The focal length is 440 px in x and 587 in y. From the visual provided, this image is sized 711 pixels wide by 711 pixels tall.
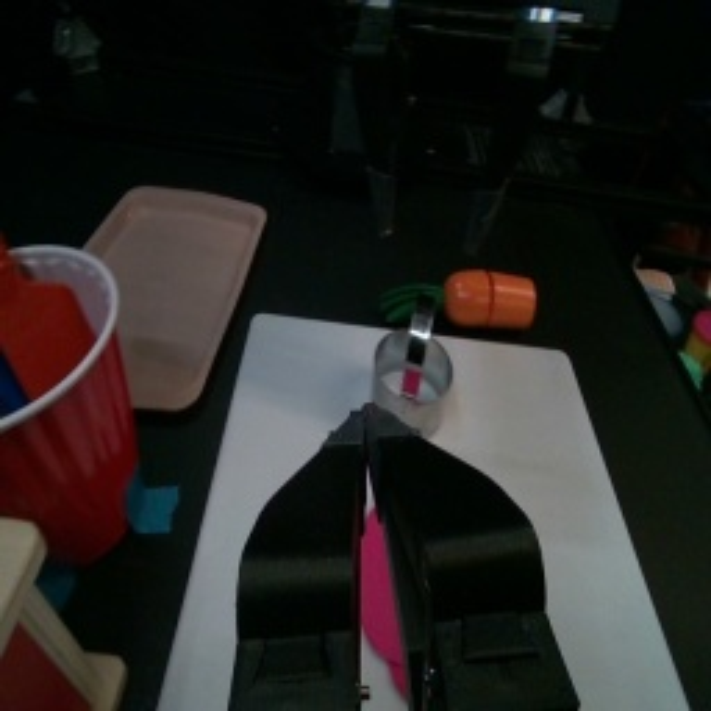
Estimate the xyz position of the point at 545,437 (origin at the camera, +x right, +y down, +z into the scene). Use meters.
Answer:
(0.136, 0.041, 0.313)

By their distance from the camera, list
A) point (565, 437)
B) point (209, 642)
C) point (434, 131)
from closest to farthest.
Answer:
point (209, 642) < point (565, 437) < point (434, 131)

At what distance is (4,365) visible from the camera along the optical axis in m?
0.198

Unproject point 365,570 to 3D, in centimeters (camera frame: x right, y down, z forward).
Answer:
(0.4, 8.8, 24.3)

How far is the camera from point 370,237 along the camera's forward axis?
17.22 inches

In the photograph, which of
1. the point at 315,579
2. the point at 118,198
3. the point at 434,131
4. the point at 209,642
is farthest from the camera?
the point at 434,131

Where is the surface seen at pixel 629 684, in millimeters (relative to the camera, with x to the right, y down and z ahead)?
(143, 128, 226)

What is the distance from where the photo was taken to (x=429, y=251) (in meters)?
0.433

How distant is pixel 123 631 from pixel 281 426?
4.93 inches

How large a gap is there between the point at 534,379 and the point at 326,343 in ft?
0.551

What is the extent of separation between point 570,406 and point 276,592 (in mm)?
316

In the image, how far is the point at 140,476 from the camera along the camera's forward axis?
0.258m

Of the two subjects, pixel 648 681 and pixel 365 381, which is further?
pixel 365 381

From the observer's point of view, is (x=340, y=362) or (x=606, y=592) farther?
(x=340, y=362)

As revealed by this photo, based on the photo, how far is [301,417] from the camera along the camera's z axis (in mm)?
303

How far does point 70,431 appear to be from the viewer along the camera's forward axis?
7.24 inches

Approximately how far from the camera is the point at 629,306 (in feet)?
1.359

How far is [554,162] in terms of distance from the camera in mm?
579

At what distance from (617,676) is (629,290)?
30.1 centimetres

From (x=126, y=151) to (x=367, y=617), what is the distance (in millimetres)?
469

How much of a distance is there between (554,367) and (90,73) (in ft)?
2.161

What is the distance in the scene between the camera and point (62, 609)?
8.74 inches

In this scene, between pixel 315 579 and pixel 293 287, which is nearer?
pixel 315 579
